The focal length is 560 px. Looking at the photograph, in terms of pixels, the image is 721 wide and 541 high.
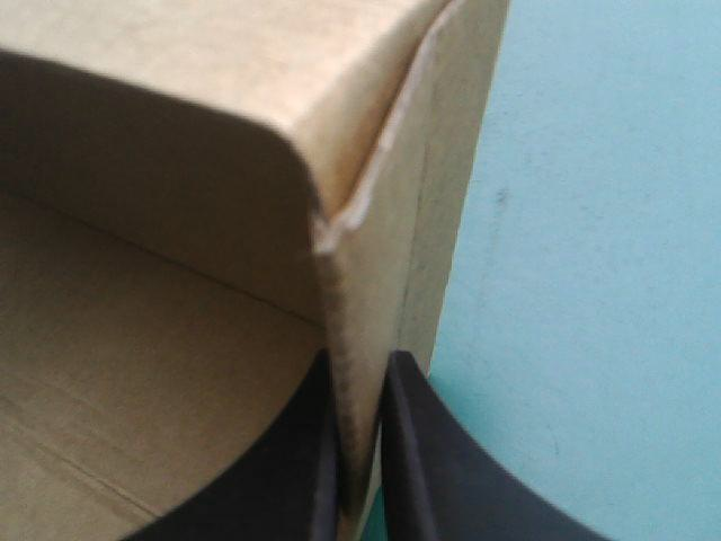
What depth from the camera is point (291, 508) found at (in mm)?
65

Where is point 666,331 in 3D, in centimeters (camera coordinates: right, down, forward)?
(12.5, 3.6, 22.9)

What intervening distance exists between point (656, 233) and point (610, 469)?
0.347 ft

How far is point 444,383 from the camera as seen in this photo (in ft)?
0.768

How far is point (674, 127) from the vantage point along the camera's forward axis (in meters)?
0.277

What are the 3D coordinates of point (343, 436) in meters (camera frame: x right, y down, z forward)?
(-0.003, 0.031, 0.090)

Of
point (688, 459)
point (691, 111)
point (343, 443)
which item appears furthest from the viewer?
point (691, 111)

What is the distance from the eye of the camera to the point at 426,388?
10.0 centimetres

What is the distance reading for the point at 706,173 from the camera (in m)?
0.261

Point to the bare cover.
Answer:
(434, 192)

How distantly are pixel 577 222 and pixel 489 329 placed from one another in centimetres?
6.8

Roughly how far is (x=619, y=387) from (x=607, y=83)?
0.164 m

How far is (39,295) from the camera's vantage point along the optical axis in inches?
9.96

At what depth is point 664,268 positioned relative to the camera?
0.242 m

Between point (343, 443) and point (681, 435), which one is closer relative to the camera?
point (343, 443)

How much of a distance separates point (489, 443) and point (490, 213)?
107 mm

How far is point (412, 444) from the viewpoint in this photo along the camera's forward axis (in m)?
0.082

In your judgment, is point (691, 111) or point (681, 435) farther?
point (691, 111)
